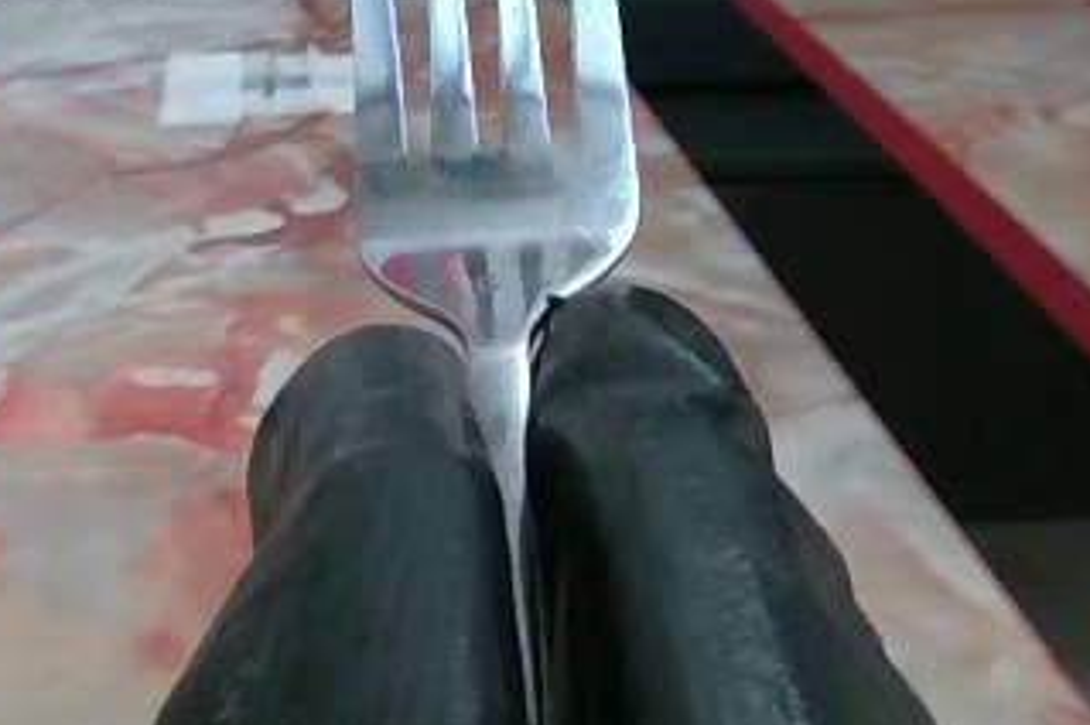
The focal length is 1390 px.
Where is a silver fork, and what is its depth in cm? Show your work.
Location: (480, 234)
Endpoints: (360, 228), (637, 220)
Apparent span = sqrt((637 - 360)^2 + (228 - 220)^2) = 277 px
Actual span: about 2.3 cm
Distance = focal length * actual span / apparent span = 1390 * 2.3 / 277 = 11.5 cm
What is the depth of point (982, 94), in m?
0.650
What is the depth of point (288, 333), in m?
0.417
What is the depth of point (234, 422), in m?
0.372
